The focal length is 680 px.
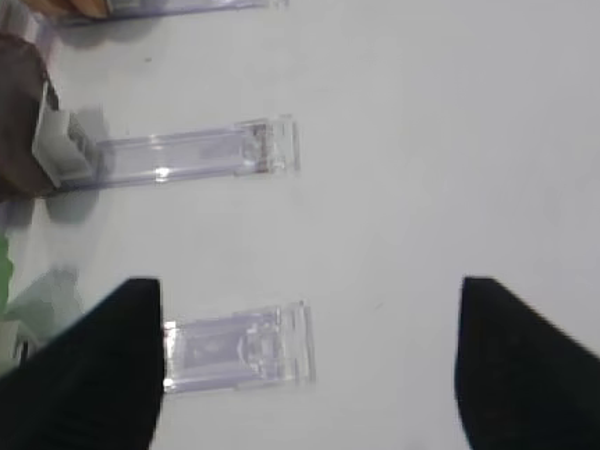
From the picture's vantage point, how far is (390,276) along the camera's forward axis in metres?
0.349

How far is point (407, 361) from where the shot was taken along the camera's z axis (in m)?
0.324

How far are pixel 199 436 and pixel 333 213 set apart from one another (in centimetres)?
13.2

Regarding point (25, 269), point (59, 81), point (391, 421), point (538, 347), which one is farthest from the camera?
point (59, 81)

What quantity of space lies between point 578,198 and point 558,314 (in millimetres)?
70

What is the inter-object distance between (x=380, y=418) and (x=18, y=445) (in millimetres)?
258

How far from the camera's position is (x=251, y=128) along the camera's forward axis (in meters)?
0.411

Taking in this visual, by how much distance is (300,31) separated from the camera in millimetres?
455

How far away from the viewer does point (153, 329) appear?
0.375 ft

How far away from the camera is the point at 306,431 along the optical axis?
12.26 inches

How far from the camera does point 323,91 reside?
423 mm

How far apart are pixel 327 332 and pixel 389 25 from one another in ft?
0.734

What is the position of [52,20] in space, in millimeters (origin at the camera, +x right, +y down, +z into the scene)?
(-177, -146, 482)

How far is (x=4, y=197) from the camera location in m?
0.368

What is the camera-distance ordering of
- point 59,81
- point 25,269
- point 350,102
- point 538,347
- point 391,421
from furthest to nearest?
point 59,81 → point 350,102 → point 25,269 → point 391,421 → point 538,347

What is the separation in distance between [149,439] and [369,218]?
0.864 feet

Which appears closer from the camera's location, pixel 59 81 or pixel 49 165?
pixel 49 165

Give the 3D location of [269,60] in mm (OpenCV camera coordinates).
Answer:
(-20, -108, 442)

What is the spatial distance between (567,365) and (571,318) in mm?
260

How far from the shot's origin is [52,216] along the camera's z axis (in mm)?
389

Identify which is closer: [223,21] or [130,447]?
[130,447]

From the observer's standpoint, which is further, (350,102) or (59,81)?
(59,81)

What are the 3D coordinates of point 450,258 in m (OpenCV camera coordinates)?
(0.078, 0.017, 0.351)
